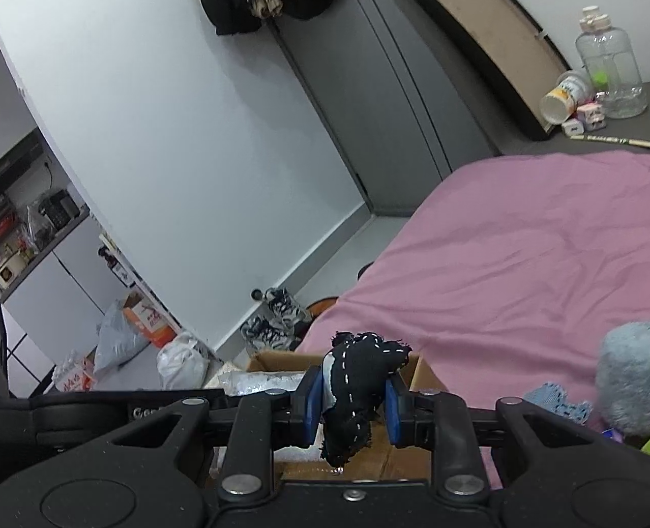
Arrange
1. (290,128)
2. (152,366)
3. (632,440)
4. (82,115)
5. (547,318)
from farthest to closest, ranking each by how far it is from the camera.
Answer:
(152,366) > (290,128) > (82,115) > (547,318) > (632,440)

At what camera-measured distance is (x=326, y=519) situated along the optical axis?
0.157 feet

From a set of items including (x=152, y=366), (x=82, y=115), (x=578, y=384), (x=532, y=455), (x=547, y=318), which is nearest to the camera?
(x=532, y=455)

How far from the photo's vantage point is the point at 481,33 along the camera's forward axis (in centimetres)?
62.2

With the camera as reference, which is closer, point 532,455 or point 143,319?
point 532,455

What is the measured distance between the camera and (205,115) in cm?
123.7

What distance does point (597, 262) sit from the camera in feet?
0.957

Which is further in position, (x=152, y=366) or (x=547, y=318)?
(x=152, y=366)

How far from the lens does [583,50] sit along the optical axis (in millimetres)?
521

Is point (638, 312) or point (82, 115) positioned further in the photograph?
point (82, 115)

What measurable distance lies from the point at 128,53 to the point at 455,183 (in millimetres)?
1152

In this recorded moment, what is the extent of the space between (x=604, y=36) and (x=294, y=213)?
1.229 m

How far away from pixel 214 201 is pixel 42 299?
4.883ft

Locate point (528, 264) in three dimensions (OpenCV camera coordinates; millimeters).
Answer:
(201, -1, 340)

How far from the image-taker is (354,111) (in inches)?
54.02

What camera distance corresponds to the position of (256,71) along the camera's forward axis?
4.315 ft

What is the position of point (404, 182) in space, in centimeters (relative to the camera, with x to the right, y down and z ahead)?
(31.1, -32.3, 145.9)

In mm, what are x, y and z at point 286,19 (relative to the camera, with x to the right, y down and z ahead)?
(-165, -937, 1236)

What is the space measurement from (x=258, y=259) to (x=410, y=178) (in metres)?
0.658

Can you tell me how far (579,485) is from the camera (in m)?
0.045

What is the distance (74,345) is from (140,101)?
5.441 feet

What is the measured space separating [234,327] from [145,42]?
1.093 metres

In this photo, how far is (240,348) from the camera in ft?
4.439
